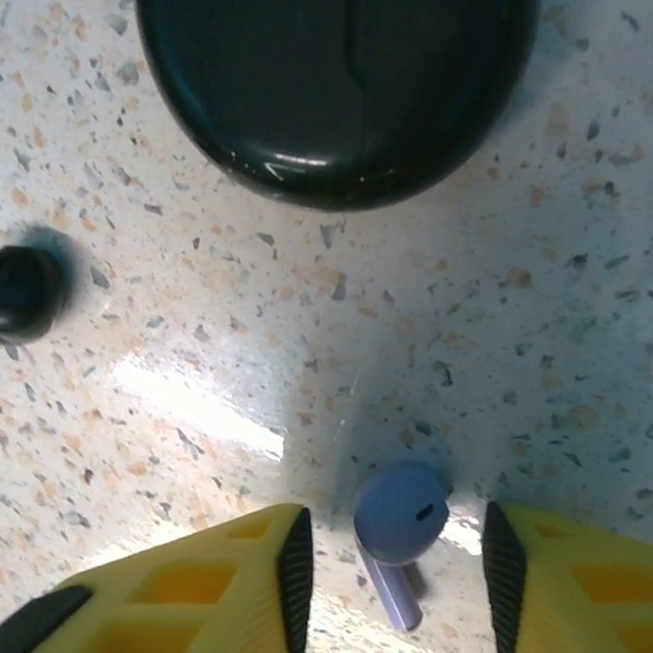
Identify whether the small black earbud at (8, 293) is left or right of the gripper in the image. left
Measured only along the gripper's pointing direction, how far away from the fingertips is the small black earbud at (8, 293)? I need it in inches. 0.5 inches
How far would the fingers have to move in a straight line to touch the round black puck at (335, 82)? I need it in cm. 7.1 centimeters
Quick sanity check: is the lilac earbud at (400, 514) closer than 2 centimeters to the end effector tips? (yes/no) yes
